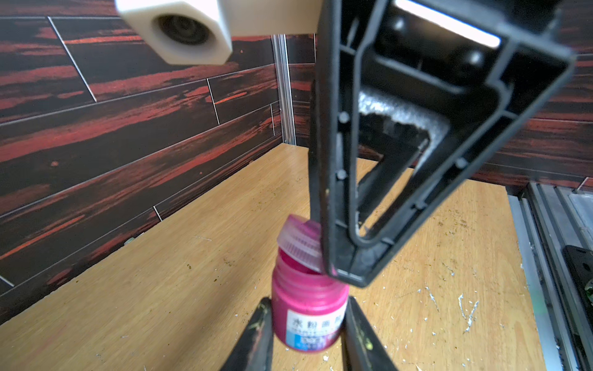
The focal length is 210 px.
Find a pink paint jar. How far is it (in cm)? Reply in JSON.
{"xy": [309, 298], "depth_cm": 7.3}
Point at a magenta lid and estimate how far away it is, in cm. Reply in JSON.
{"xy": [305, 254], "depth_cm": 7.5}
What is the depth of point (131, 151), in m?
0.420
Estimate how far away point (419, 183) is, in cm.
6.6
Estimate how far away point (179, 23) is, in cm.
7.8
